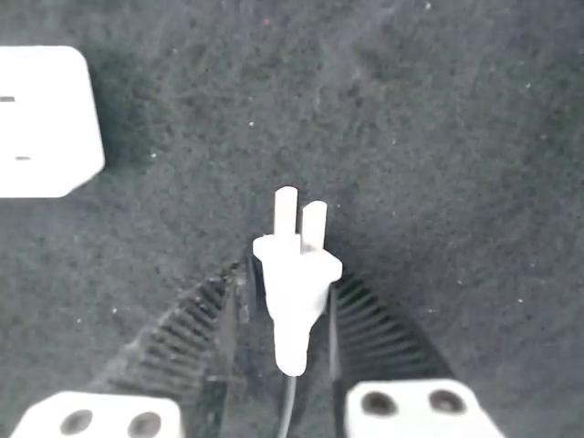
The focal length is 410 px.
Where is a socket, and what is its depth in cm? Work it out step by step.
Pixel: (46, 119)
Opposite edges: (52, 46), (52, 197)
Size in pixels = 197 - 46 = 151 px
Actual size ≈ 3.1 cm
Depth = focal length · actual size / size in pixels = 410 · 3.1 / 151 = 8.4 cm
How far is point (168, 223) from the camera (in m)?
0.111
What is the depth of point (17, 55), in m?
0.079
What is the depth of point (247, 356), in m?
0.128
